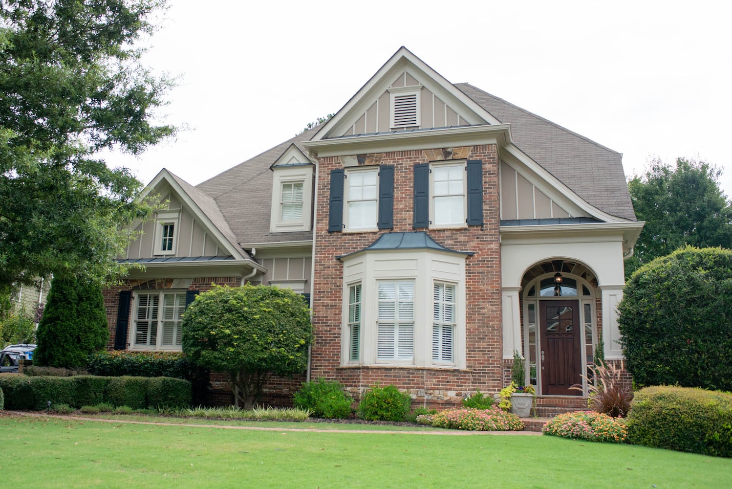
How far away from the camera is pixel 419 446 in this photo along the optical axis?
909 centimetres

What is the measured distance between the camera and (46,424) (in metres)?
10.8

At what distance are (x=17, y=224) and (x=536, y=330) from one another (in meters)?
12.0

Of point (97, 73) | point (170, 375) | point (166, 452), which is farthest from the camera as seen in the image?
point (170, 375)

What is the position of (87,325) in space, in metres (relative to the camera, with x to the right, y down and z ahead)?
(-7.11, 2.06, 16.02)

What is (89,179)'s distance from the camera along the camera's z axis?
40.4 ft

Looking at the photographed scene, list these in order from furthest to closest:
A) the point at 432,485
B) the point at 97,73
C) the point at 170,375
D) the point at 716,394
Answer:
1. the point at 170,375
2. the point at 97,73
3. the point at 716,394
4. the point at 432,485

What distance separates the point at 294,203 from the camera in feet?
57.5

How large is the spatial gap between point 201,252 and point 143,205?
357 centimetres

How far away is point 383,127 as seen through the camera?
15.6m

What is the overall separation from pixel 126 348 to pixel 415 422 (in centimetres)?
856

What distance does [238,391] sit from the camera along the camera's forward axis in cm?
1481

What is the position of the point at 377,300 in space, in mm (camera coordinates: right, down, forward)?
(258, 1269, 14102)

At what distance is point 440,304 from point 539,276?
3.87 metres

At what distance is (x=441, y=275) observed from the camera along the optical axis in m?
13.9

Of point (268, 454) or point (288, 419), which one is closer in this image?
point (268, 454)

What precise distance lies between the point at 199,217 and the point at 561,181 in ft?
31.0

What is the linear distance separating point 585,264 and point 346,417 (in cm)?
654

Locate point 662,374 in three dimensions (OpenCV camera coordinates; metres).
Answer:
(5.61, 2.46, 11.88)

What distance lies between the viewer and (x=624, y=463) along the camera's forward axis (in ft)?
26.4

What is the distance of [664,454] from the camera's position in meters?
9.06

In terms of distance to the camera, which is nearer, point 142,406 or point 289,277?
point 142,406

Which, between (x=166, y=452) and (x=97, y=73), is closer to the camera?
(x=166, y=452)
